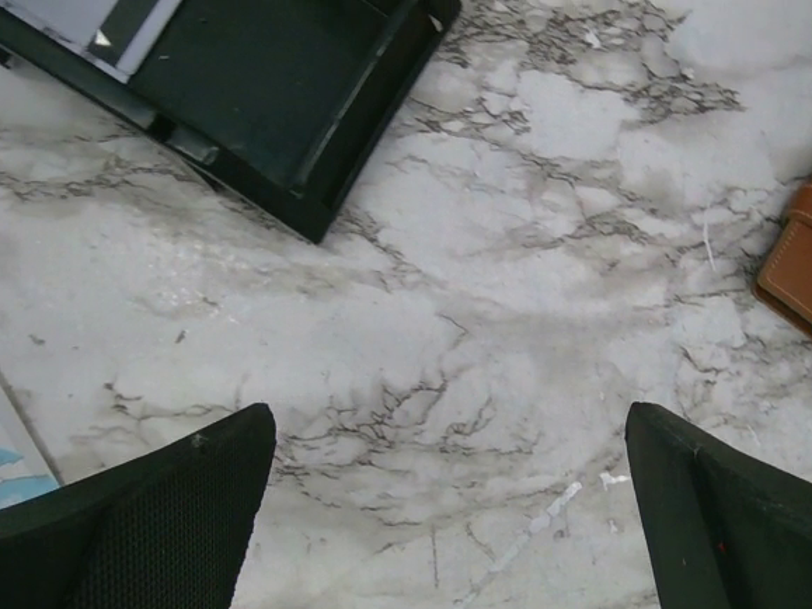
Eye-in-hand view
1. How far do the fingertips need to slide left or right to match up with the three-compartment tray at pixel (265, 86) in cm?
I'd say 8.5 centimeters left.
2. Along the direction of approach, how far does the three-compartment tray at pixel (265, 86) lie ahead of the tips in cm?
About 17.5 centimeters along the axis.
